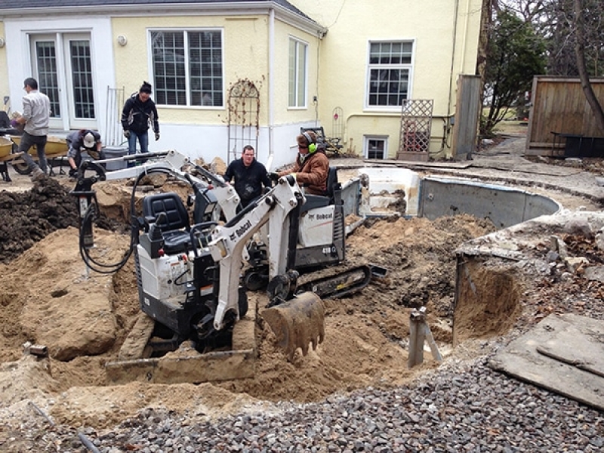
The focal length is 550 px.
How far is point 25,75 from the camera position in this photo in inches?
527

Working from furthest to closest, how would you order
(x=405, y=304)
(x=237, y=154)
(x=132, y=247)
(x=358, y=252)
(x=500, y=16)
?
1. (x=500, y=16)
2. (x=237, y=154)
3. (x=358, y=252)
4. (x=405, y=304)
5. (x=132, y=247)

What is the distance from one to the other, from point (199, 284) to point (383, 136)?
479 inches

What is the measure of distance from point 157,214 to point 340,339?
2197 millimetres

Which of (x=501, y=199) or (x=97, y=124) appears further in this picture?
(x=97, y=124)

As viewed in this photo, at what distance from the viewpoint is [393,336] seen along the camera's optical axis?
623 centimetres

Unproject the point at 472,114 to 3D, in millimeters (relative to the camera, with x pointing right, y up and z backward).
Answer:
(4859, 3200, -15664)

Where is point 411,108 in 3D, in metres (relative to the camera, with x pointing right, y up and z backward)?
(3.05, 3.30, -15.32)

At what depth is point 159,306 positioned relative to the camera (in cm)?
490

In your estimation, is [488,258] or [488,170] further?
[488,170]

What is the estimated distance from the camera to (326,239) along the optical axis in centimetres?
657

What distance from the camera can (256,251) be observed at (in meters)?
6.47

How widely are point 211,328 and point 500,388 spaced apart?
7.64 ft

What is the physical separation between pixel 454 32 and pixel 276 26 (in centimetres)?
536

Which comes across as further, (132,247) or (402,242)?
(402,242)

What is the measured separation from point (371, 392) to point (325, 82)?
43.9 ft

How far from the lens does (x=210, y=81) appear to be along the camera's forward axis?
12.8 m

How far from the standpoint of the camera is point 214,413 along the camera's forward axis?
3621 mm

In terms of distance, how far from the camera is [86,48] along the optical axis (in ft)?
43.5

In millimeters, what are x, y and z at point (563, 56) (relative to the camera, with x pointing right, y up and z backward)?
(10450, 6801, -21922)

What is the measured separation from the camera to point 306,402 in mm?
4301

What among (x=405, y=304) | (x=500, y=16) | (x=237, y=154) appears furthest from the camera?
(x=500, y=16)

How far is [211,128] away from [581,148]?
9.97 metres
